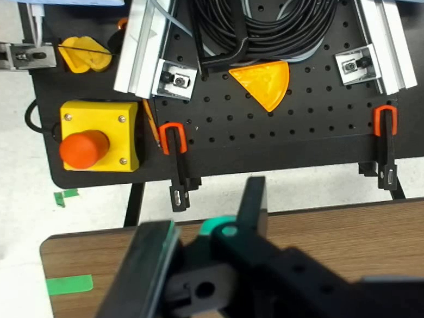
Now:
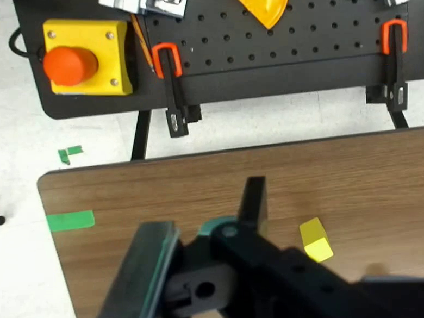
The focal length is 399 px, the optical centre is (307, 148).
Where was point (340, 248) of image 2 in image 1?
hidden
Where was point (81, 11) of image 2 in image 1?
[95, 91]
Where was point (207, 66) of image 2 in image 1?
[210, 143]
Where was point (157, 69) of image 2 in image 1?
[164, 145]
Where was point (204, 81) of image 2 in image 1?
[207, 156]
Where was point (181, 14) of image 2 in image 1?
[188, 96]
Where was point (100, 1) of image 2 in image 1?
[115, 87]
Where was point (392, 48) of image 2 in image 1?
[383, 130]
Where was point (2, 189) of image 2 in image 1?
out of view
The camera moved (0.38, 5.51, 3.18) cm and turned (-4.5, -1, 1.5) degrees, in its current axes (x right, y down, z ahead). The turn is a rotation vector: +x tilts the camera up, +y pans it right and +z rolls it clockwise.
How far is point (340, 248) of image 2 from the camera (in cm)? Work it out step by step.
In image 1: hidden, so can't triangulate
Estimated depth ~ 58.8 cm
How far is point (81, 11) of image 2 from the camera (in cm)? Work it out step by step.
In image 1: (95, 91)
Lens distortion: small
Without the rotation = (95, 91) rotated by (4.5, 1, -1.5) degrees = (99, 65)
Shift in y = 65 - 11 = 54 px
Pixels from centre = 65 - 148 = -83 px
Depth = (focal length * move down - pixels from centre * move ahead) / shift = (399 * 5.51 - (-83) * 3.18) / 54 = (2198.49 - (-263.94)) / 54 = 2462.43 / 54 = 45.6 cm
